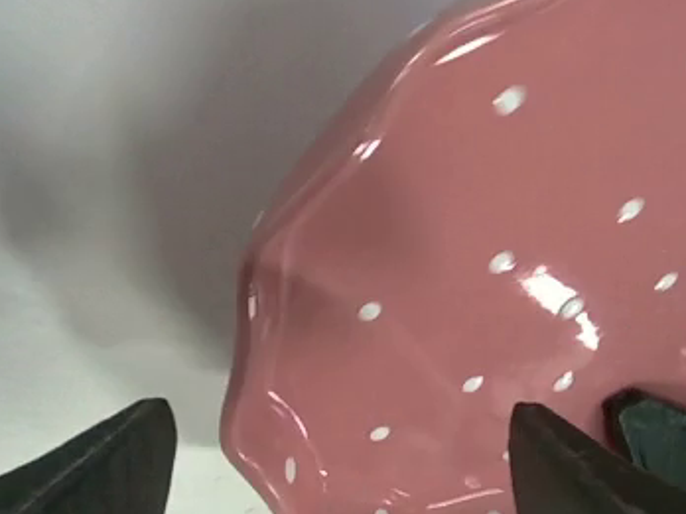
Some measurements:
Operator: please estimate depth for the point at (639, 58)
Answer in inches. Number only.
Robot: 6.0
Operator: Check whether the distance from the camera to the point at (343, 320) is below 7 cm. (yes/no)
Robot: no
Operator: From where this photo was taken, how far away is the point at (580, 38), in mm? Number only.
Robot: 141
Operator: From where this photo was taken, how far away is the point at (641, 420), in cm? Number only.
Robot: 22.6
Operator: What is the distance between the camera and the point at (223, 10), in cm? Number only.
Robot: 17.5
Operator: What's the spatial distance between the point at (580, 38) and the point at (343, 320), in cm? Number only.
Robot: 7.2
